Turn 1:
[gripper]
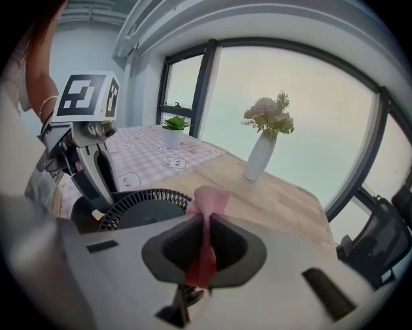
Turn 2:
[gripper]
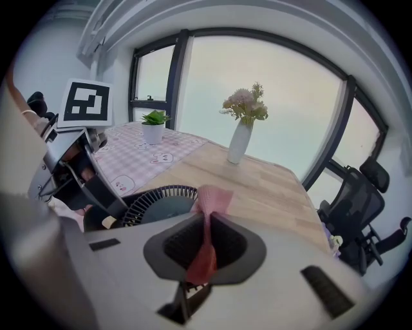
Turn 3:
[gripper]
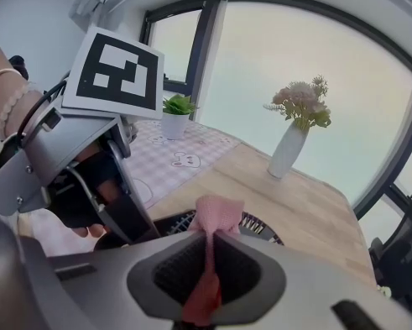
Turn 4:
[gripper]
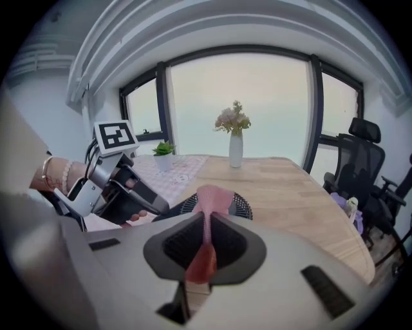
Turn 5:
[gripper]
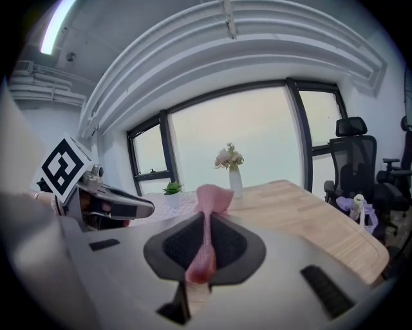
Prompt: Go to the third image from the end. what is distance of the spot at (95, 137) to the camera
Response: ~2.2 in

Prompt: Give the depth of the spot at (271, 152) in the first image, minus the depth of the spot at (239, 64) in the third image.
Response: -20.3 in

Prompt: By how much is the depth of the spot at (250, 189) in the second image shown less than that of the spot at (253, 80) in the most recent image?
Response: 21.0 in

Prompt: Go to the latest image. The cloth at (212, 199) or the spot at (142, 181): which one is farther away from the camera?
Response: the spot at (142, 181)

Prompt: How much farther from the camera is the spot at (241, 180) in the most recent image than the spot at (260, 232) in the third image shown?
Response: 16.8 in

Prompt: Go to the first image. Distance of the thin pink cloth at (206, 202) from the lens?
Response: ~4.4 in

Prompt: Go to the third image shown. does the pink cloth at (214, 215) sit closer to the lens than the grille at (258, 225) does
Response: yes

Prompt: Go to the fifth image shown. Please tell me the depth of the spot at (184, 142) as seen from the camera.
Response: ~51.7 in

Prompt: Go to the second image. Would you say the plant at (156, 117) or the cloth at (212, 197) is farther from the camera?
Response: the plant

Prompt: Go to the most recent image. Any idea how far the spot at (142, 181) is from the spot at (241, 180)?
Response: ~69.3 in

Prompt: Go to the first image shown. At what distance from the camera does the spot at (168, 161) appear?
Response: ~14.7 in

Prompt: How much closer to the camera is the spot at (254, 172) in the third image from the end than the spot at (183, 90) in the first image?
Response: 31.2 in

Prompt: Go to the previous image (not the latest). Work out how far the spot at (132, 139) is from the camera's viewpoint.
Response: ~5.4 in

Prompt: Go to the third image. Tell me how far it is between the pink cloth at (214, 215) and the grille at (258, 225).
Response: ~3.0 in

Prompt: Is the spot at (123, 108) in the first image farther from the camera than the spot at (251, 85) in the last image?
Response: yes

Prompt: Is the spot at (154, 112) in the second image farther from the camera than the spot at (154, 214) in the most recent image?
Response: no

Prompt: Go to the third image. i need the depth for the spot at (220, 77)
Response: ~37.4 in

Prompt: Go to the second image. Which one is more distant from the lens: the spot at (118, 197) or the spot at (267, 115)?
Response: the spot at (267, 115)

